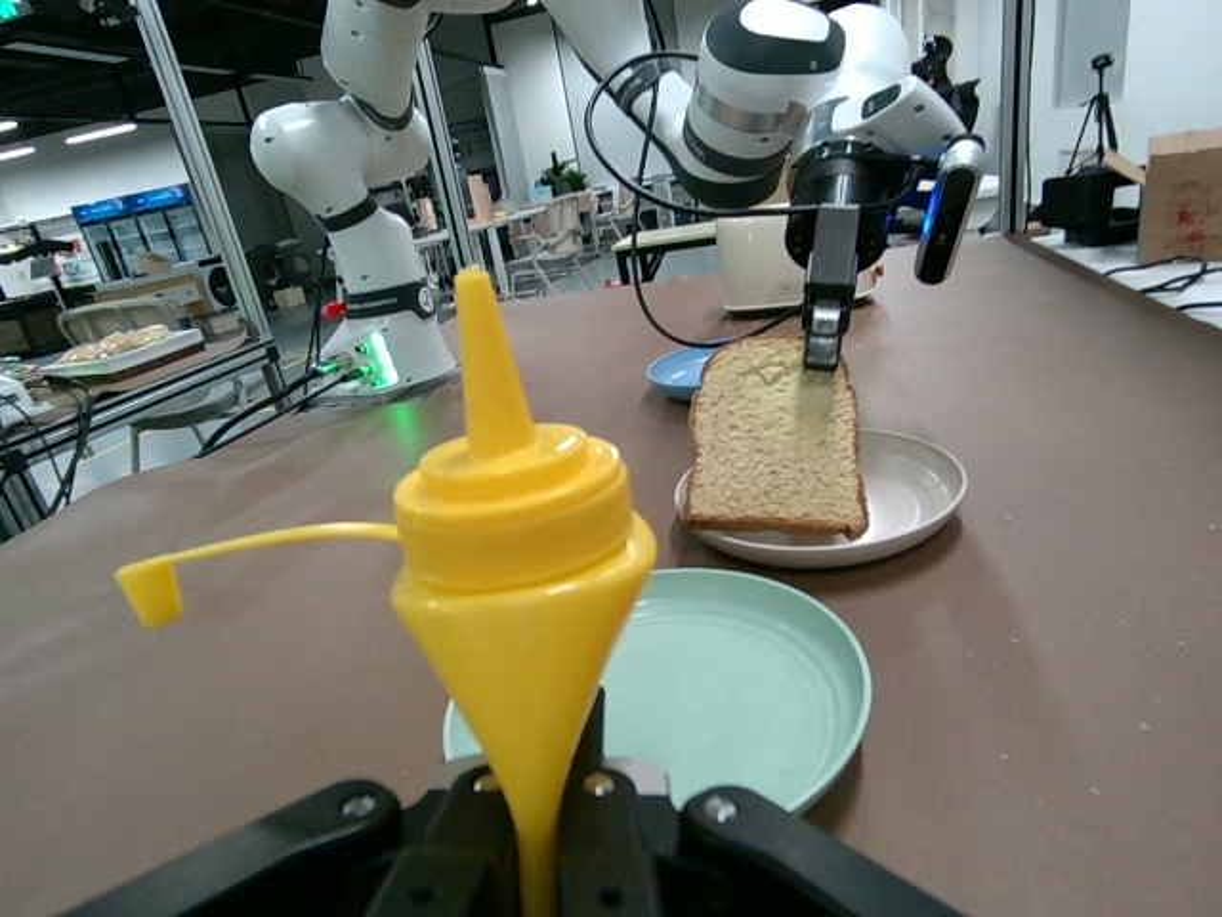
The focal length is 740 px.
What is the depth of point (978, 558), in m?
0.443
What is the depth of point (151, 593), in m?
0.168
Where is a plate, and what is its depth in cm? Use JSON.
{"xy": [736, 682], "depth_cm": 36.9}
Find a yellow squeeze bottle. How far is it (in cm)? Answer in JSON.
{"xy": [527, 549], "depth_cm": 11.0}
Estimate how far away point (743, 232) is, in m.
1.105
